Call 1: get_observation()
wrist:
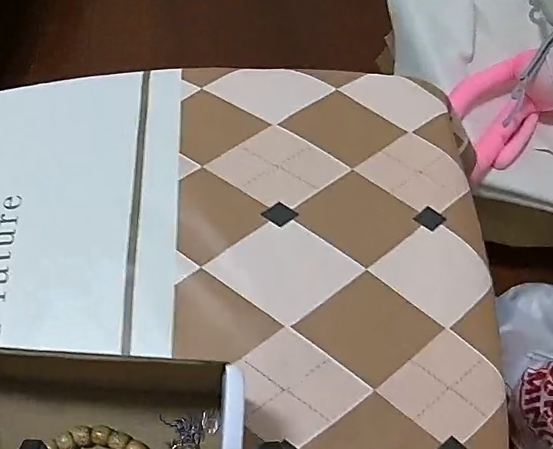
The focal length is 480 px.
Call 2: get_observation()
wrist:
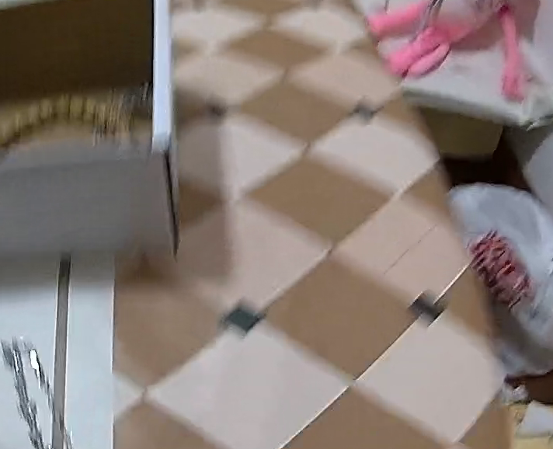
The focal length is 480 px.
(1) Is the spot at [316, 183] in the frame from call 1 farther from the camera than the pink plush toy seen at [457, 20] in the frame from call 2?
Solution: nope
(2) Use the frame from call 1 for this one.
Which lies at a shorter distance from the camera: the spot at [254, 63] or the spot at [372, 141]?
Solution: the spot at [372, 141]
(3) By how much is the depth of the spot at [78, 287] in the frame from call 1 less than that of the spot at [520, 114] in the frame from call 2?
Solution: 48.0 cm
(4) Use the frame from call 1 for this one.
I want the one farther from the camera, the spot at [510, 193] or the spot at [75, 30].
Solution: the spot at [75, 30]
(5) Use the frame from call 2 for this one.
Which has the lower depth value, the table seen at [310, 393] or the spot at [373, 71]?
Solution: the table seen at [310, 393]
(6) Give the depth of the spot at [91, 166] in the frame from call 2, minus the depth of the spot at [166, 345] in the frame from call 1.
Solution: -6.6 cm
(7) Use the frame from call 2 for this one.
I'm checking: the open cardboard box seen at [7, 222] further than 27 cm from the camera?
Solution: nope
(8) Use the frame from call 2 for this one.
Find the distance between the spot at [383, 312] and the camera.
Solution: 20.2 cm
